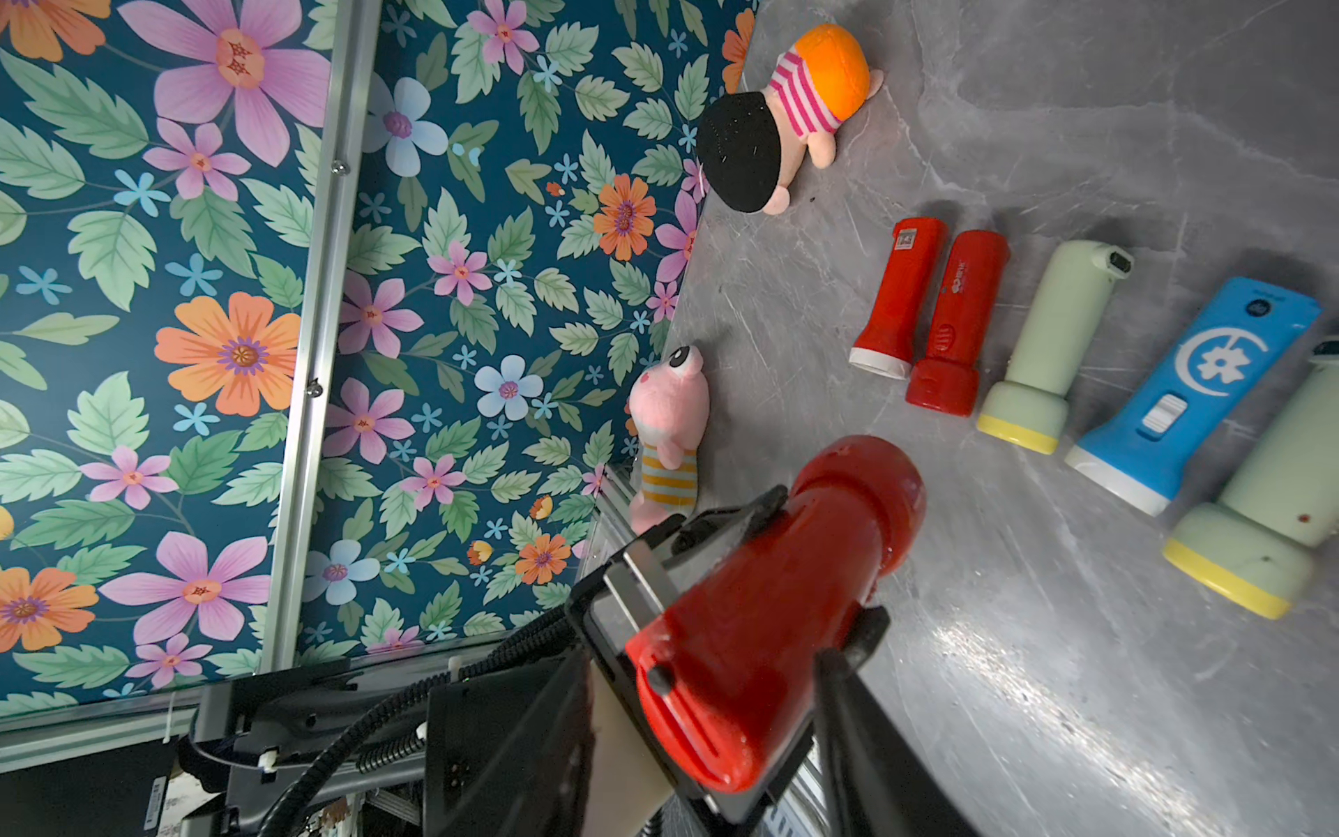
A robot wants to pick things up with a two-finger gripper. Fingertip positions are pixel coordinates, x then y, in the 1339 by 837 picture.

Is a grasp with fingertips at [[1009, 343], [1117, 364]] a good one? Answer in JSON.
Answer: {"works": true}

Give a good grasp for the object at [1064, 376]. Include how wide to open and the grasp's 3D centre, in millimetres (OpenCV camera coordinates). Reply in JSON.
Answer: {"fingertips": [[1013, 343], [1113, 362]], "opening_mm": 54, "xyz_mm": [236, -33, 301]}

